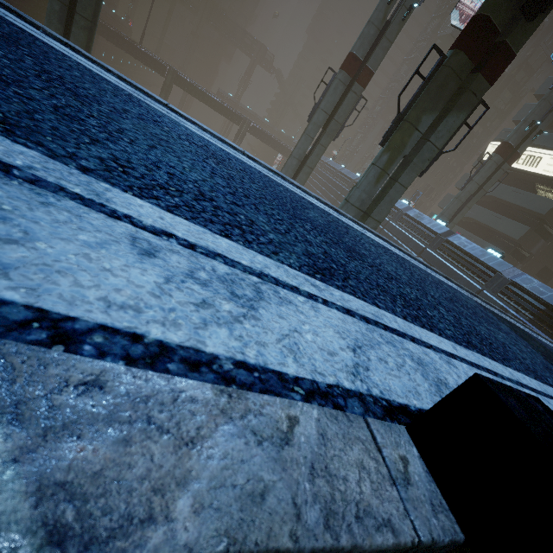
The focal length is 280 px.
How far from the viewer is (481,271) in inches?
754

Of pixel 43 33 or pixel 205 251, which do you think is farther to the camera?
pixel 43 33

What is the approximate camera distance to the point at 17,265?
62 cm

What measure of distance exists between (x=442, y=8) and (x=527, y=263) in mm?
56845

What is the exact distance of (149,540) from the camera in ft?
1.18

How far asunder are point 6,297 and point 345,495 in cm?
80

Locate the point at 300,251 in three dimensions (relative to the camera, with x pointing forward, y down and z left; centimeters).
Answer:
(184, -17, -16)

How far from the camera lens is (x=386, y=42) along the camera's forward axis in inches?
706

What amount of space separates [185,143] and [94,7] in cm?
2015

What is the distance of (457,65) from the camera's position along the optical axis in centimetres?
977

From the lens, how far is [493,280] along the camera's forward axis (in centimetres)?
1809

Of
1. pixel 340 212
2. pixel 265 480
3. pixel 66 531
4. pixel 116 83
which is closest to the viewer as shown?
pixel 66 531

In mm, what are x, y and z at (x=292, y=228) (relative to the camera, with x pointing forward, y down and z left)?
(2215, -384, -128)

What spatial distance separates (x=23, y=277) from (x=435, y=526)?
3.54ft

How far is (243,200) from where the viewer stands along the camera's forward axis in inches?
81.3

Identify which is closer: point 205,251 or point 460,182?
point 205,251

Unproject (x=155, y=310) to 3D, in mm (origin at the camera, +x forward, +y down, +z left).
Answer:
(747, 92, 325)

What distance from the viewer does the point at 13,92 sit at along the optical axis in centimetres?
133

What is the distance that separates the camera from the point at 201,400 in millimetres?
556

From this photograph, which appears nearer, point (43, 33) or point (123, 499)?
point (123, 499)

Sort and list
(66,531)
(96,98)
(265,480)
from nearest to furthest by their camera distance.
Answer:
(66,531), (265,480), (96,98)

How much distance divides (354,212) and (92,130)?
11.8 m

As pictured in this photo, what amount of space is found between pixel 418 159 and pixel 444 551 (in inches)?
521
